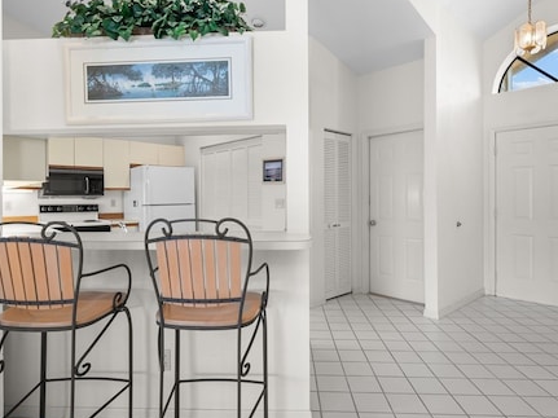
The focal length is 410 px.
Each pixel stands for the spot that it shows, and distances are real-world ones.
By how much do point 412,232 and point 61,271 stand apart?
13.1 ft

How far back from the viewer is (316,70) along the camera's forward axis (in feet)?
14.8

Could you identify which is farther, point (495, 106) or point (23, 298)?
point (495, 106)

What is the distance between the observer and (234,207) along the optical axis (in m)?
5.24

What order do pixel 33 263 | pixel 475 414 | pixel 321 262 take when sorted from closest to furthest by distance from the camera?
pixel 33 263
pixel 475 414
pixel 321 262

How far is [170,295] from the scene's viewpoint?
163 centimetres

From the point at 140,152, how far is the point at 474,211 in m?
4.29

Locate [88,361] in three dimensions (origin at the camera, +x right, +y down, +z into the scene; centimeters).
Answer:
(-103, 82, 221)

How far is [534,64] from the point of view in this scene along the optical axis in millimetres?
4749

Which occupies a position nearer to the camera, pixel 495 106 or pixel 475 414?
pixel 475 414

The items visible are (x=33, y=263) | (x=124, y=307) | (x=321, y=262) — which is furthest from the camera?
(x=321, y=262)

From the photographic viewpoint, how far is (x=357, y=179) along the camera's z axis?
204 inches

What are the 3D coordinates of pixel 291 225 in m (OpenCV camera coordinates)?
(0.07, 0.09, 2.21)

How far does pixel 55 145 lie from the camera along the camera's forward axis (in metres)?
4.96

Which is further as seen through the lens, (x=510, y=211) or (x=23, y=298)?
(x=510, y=211)

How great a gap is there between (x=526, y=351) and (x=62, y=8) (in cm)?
515

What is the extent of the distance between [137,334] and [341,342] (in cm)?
186

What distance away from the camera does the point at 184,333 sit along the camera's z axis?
2208 millimetres

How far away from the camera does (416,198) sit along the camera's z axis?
4.76 metres

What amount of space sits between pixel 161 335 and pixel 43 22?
12.9 feet

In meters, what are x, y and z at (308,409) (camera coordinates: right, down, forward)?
(0.16, 1.07, 2.23)

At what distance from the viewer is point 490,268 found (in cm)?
505

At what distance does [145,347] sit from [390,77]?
13.4 ft
